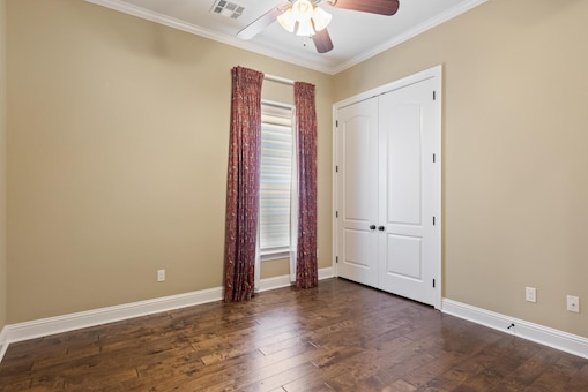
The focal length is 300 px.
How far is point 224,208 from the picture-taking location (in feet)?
11.9

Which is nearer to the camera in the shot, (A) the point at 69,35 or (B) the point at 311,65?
(A) the point at 69,35

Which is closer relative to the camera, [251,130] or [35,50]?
[35,50]

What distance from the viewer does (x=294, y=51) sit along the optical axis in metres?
4.00

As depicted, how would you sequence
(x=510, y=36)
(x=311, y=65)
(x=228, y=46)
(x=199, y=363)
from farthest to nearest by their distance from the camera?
(x=311, y=65) > (x=228, y=46) > (x=510, y=36) > (x=199, y=363)

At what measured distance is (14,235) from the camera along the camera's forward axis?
258cm

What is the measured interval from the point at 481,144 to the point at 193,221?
3050 millimetres

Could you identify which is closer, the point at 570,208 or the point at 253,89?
the point at 570,208

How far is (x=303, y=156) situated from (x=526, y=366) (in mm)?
3070

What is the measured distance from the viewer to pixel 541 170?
8.00 feet

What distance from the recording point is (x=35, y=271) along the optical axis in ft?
8.72

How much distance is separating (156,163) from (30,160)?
0.98 meters

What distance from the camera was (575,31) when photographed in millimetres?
2260

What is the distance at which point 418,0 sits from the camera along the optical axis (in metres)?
2.90

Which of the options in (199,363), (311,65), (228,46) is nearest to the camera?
(199,363)

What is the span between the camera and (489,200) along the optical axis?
2.78m

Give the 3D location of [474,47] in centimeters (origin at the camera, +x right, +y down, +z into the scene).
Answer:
(174, -143, 288)

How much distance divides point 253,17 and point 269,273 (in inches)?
118

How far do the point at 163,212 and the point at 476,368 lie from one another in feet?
10.1

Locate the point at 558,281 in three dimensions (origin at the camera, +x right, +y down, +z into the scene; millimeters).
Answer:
(2096, 680, 2346)

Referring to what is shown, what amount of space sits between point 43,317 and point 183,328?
1.16 meters

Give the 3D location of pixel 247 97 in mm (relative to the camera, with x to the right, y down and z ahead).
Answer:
(-548, -1191, 3697)

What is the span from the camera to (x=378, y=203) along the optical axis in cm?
386
